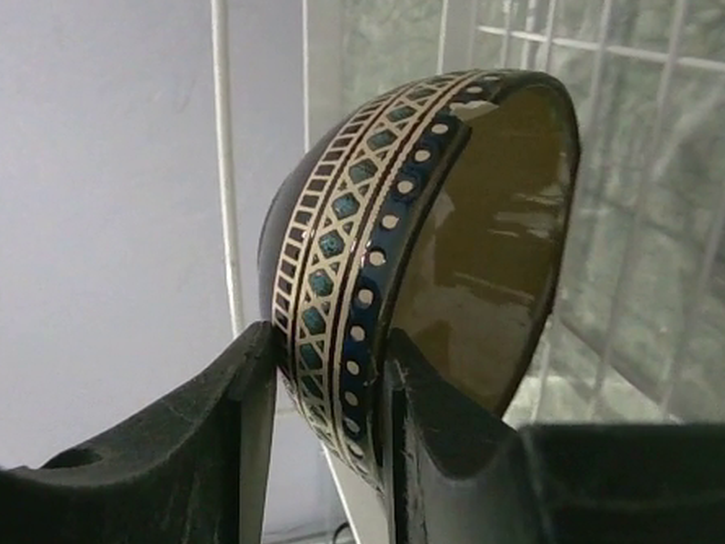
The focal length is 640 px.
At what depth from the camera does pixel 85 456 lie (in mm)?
73

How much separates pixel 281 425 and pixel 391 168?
2.495 feet

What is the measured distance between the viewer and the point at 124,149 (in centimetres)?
62.3

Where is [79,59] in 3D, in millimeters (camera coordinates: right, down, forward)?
(-259, -194, 576)

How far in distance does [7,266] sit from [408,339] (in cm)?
63.4

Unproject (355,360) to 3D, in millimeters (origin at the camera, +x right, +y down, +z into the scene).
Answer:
(-1, 18, 129)

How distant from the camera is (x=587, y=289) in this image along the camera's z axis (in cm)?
26.7

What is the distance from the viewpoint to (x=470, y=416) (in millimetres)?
89

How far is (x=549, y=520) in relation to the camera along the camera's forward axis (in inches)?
1.25

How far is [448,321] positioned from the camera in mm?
207

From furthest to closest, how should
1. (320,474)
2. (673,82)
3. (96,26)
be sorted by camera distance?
(320,474)
(96,26)
(673,82)

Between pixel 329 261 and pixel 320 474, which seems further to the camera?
pixel 320 474

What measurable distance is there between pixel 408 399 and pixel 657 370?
0.169 meters

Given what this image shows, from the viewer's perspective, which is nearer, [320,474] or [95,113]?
[95,113]

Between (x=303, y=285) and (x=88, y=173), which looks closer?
(x=303, y=285)

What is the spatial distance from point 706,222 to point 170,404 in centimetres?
17.7

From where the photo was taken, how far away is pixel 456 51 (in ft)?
1.185

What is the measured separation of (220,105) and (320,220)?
0.110 metres

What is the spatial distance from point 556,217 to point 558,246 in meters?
0.011

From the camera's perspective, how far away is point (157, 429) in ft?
0.278

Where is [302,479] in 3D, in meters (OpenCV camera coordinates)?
(-0.084, 0.290, 0.898)

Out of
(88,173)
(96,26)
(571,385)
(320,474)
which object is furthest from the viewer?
(320,474)

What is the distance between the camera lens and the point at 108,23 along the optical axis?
0.569 meters
